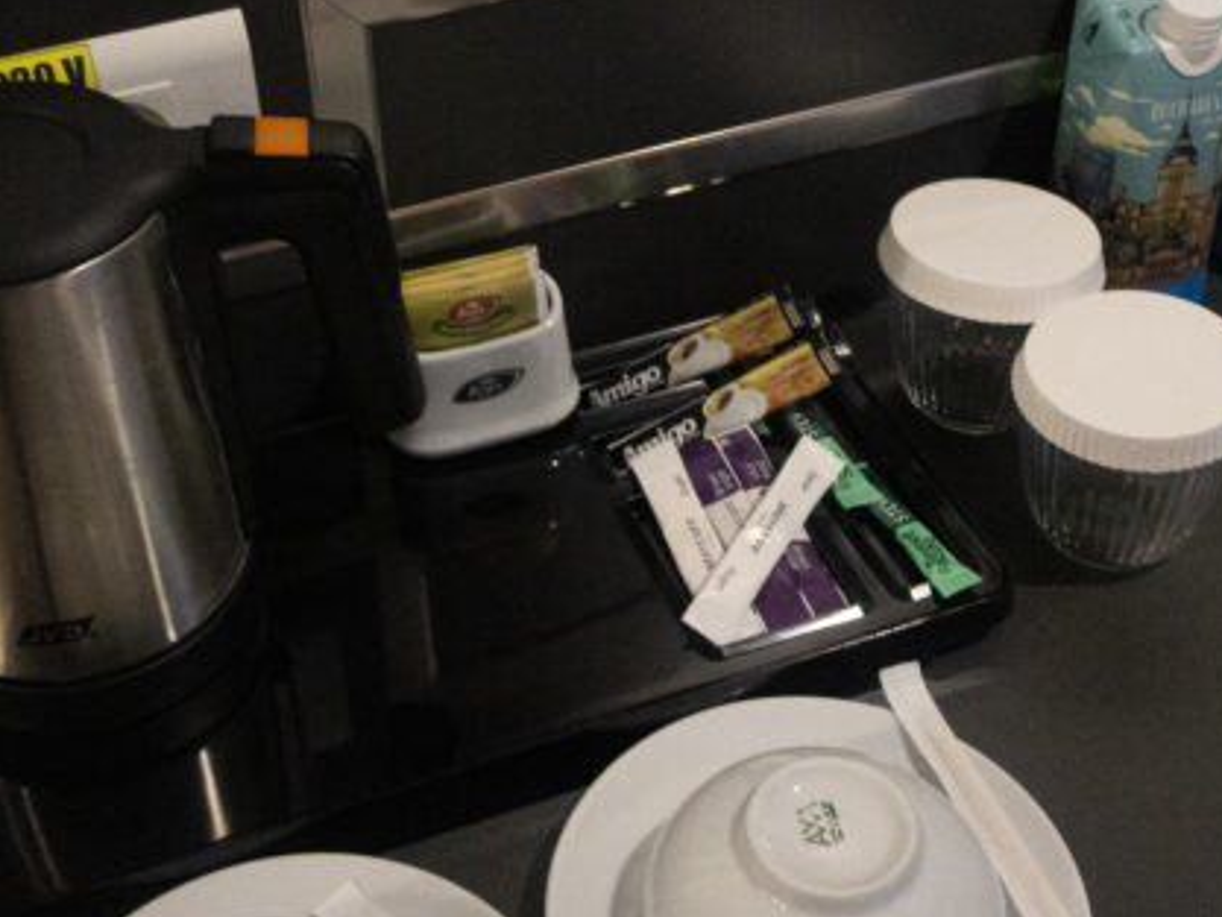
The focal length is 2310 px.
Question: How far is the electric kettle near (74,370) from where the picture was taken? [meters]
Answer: Maybe 0.686 m.

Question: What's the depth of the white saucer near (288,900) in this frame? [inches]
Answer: The depth is 28.1 in.

